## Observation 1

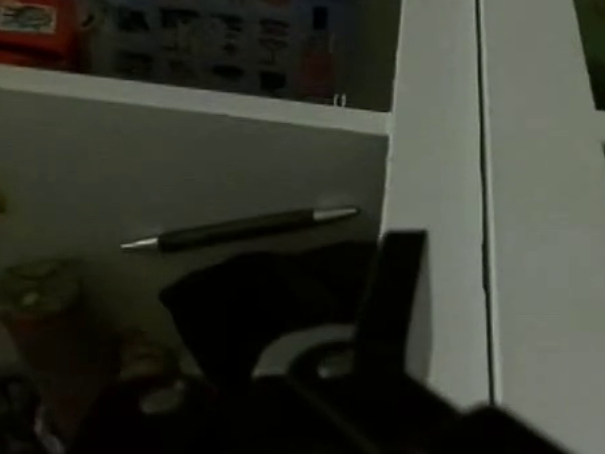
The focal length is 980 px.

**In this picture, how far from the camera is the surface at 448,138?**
455 mm

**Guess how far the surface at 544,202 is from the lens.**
409 mm

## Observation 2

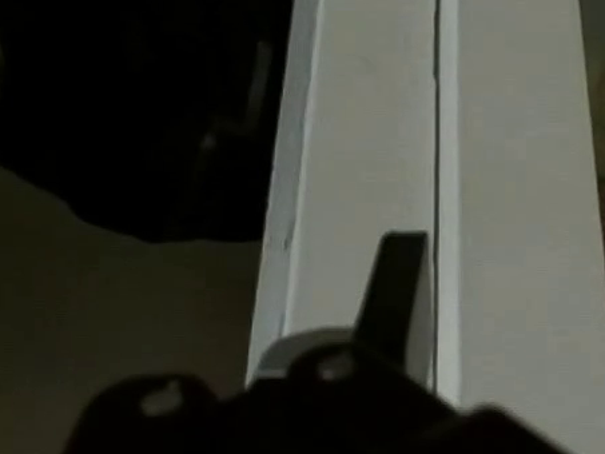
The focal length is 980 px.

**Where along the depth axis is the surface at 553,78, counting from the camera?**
331 mm

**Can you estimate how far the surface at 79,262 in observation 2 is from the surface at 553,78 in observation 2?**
452 mm

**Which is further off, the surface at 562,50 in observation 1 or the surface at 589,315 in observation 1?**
the surface at 562,50 in observation 1

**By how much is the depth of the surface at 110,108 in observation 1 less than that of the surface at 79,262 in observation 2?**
189 mm

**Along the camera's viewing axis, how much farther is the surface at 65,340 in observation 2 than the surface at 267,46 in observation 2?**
250 mm

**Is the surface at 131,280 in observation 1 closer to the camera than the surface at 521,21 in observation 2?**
no

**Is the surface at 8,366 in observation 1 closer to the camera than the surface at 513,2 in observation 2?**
no

